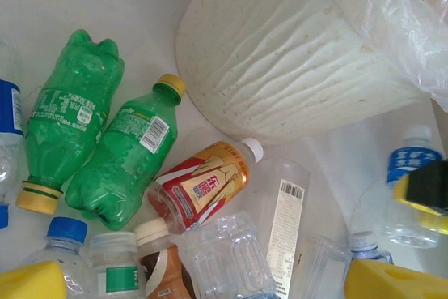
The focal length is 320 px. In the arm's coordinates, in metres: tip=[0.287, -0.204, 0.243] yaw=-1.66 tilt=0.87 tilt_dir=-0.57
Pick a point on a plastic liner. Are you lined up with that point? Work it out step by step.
Plastic liner: at (417, 21)
Going straight down, the gripper lands at: (92, 265)
Error right in the image ≈ 0.121 m
Error up in the image ≈ 0.122 m
Image right, in the arm's axes = (cos(yaw), sin(yaw)) = (cos(-1.66), sin(-1.66)) = (-0.089, -0.996)
Image up, in the arm's axes = (-sin(yaw), cos(yaw)) = (0.996, -0.089)
Move = error right × image right + error up × image up = 0.121 × (-0.089, -0.996) + 0.122 × (0.996, -0.089) = (0.111, -0.131) m
Target = tip + move = (0.287, -0.204) + (0.111, -0.131) = (0.398, -0.335) m
Distance to move = √(0.111² + (-0.131)²) = 0.172 m
Lined up (within 0.02 m)? 0.172 ≥ 0.02, so no
